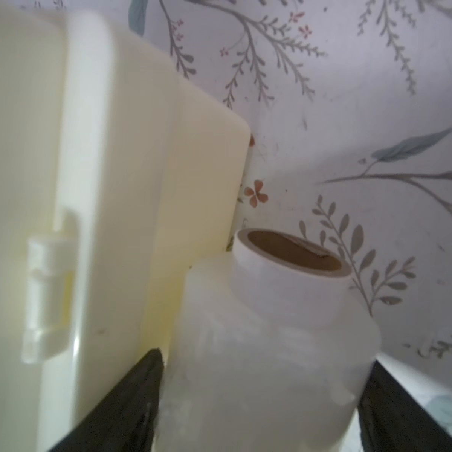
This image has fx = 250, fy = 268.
Query: Do we move right or left to line up with the dispenser at (x=118, y=176)?
Result: That's left.
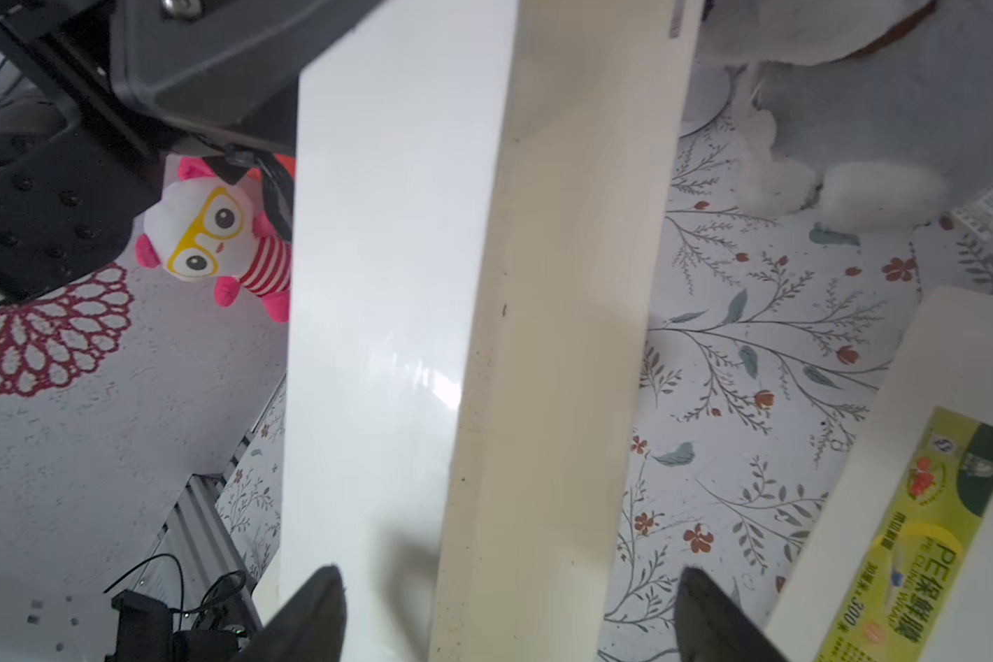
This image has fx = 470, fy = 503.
Query: Do we move right or left to line up with the grey plush at (x=896, y=65)?
Result: That's right.
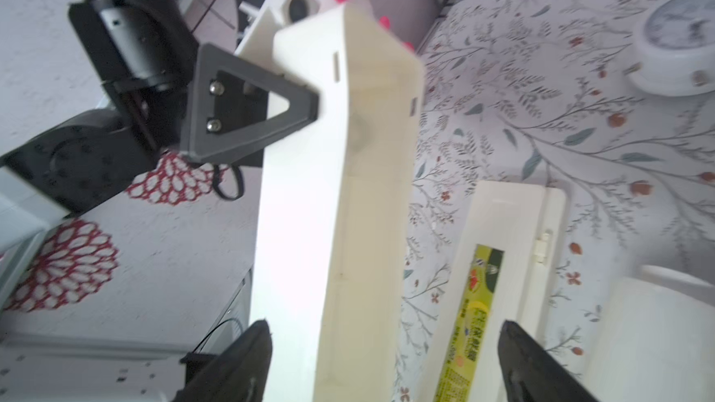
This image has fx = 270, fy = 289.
Query: Do we move right or left to line up with the labelled lid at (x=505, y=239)?
Result: That's right.
